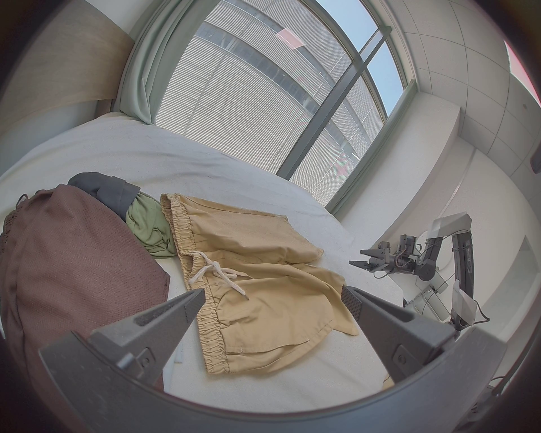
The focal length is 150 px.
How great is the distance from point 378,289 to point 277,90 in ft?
5.223

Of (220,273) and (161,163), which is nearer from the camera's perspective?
(220,273)

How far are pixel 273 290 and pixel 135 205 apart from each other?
314 millimetres

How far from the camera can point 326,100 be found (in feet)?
3.874

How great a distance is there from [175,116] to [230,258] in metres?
1.150

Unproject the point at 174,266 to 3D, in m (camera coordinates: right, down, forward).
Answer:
(-0.164, 0.084, 0.215)

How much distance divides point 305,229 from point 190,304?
646mm

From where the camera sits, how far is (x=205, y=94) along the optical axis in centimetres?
81.1

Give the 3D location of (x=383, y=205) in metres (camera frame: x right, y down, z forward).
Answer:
(1.523, -0.164, 1.653)

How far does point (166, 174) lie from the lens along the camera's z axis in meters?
0.379

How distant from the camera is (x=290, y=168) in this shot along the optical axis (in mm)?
1483

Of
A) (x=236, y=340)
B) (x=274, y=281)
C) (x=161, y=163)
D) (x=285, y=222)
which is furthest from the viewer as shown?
(x=285, y=222)

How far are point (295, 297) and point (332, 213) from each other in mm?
2044

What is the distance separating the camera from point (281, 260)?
340mm

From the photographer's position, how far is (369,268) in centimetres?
41.6

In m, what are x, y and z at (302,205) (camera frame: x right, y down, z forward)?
(0.226, -0.084, 1.005)

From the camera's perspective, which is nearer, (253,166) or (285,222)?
(285,222)

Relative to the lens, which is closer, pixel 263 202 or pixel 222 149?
pixel 263 202

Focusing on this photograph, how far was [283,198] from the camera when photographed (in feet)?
2.894

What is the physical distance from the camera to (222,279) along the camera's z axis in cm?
22.9

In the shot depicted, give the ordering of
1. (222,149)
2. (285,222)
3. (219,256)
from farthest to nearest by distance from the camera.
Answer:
(222,149), (285,222), (219,256)

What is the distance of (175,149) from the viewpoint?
0.568 m

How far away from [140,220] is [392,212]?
7.484 feet
